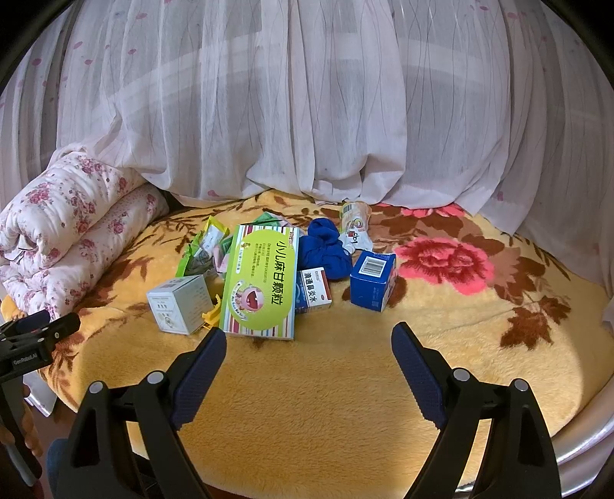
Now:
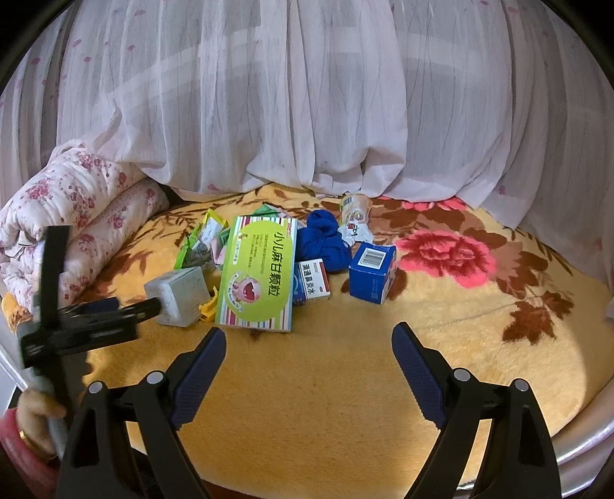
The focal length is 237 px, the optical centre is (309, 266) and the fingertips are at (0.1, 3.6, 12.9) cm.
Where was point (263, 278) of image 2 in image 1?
[266, 287]
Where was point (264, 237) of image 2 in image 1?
[267, 246]
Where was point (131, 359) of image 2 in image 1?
[133, 365]
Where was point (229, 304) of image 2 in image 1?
[233, 312]
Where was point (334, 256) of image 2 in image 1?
[335, 264]
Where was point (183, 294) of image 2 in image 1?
[186, 303]
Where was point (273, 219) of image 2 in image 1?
[275, 228]
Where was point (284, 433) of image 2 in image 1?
[289, 438]
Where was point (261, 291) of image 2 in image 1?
[264, 299]
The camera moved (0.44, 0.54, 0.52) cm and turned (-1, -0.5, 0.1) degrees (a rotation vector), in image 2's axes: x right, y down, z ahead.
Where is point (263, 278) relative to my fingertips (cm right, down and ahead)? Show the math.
In image 1: (266, 287)
Lens distortion: small
Corrected for the turn = (266, 287) rotated by (1, 0.5, -0.1) degrees = (268, 283)
Disparity in x = 268 - 263 = 5 px, too small to triangulate
Estimated depth ≈ 26.2 cm
Right of the camera = (x - centre x) × depth / focal length = (263 - 309) × 26.2 / 237 = -5.1 cm
Down from the camera = (y - centre y) × depth / focal length = (278 - 266) × 26.2 / 237 = 1.3 cm
From the fingertips = (right, down, depth) - fingertips = (-5.1, 1.3, 26.2) - (0.1, 3.6, 12.9) = (-5.2, -2.3, 13.3) cm
Between the fingers? no
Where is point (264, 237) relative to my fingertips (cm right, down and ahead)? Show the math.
In image 1: (267, 246)
Lens distortion: small
Corrected for the turn = (267, 246) rotated by (1, 0.5, -0.1) degrees = (269, 242)
Disparity in x = 269 - 264 = 5 px, too small to triangulate
Estimated depth ≈ 28.2 cm
Right of the camera = (x - centre x) × depth / focal length = (264 - 309) × 28.2 / 237 = -5.4 cm
Down from the camera = (y - centre y) × depth / focal length = (237 - 266) × 28.2 / 237 = -3.5 cm
From the fingertips = (right, down, depth) - fingertips = (-5.4, -3.5, 28.2) - (0.1, 3.6, 12.9) = (-5.5, -7.1, 15.3) cm
Between the fingers? no
